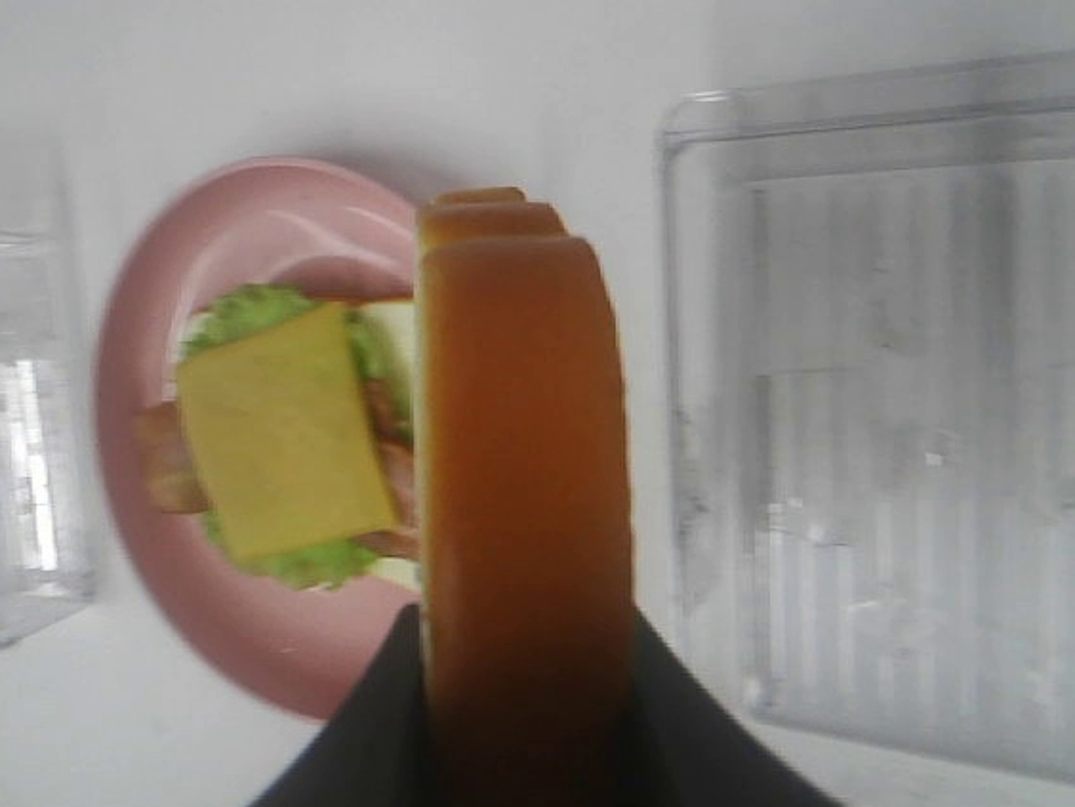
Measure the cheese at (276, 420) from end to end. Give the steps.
Physical size ≈ 7.9 cm
Edge pixels: (255, 335), (308, 544)
Size in pixels = √((308 - 255)² + (544 - 335)²) = 216 px
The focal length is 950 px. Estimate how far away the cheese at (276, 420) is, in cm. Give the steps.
Distance = focal length × physical size / size in pixels = 950 × 7.9 / 216 = 34.7 cm
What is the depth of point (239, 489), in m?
0.357
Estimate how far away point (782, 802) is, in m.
0.073
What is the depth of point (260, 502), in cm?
35.3
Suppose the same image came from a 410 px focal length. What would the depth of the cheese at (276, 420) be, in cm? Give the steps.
Distance = focal length × physical size / size in pixels = 410 × 7.9 / 216 = 15.0 cm
